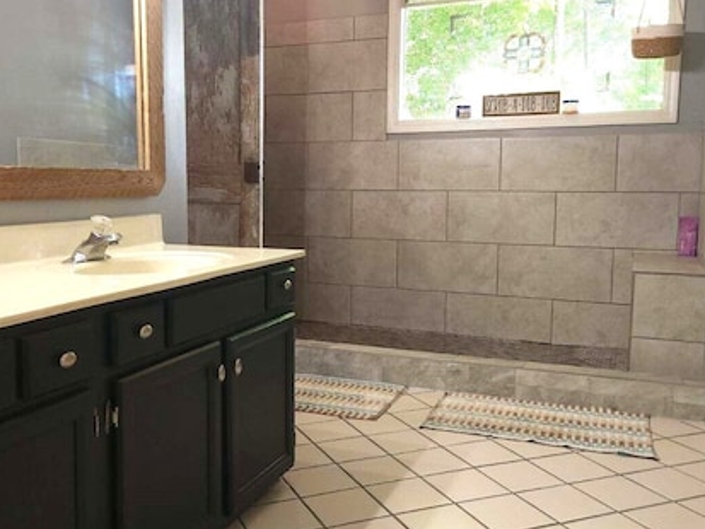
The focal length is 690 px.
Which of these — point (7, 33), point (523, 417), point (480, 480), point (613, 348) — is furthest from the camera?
point (613, 348)

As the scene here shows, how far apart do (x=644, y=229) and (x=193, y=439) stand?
111 inches

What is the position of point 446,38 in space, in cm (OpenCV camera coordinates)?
(54, -131, 400)

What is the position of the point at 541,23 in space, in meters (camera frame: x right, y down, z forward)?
(1.03, -1.33, 3.83)

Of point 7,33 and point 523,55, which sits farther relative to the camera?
point 523,55

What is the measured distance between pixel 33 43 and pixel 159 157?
58cm

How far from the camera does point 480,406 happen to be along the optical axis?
3257 millimetres

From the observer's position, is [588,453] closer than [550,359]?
Yes

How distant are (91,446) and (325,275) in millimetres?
2965

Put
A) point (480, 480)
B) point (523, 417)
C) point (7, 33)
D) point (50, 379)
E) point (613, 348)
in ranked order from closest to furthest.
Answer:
point (50, 379) < point (7, 33) < point (480, 480) < point (523, 417) < point (613, 348)

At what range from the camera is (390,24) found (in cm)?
398

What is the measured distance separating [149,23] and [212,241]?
4.64ft

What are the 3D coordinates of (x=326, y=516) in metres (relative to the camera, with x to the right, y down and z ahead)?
(-0.08, 0.80, 2.19)

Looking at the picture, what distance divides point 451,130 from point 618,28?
1003 mm

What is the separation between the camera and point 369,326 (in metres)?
4.23

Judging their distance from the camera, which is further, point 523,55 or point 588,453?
point 523,55

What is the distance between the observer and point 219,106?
136 inches

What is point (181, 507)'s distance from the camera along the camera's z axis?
1.71 meters

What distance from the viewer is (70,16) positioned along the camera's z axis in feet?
6.83

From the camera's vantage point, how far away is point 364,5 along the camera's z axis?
13.2ft

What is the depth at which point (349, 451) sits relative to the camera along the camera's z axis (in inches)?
107

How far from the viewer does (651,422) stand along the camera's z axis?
122 inches

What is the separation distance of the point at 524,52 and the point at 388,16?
2.62 feet
